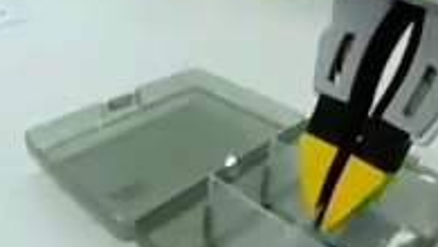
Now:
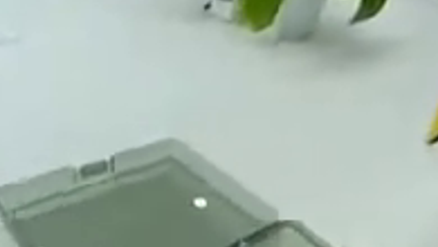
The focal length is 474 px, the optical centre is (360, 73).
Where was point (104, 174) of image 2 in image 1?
[131, 106]
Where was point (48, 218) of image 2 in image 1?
[83, 155]
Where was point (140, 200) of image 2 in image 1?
[170, 124]
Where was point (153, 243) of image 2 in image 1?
[188, 160]
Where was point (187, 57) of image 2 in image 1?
[197, 8]
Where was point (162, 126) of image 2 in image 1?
[182, 67]
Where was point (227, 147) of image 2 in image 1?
[248, 76]
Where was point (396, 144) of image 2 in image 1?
hidden
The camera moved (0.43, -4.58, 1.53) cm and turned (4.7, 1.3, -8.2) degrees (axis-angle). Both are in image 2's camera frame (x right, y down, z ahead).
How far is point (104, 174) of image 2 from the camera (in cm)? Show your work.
In image 1: (131, 106)
Lens distortion: too large to triangulate
Depth by eye ~ 28.8 cm
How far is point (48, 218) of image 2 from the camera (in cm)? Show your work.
In image 1: (83, 155)
Lens distortion: too large to triangulate
Depth by eye ~ 23.0 cm
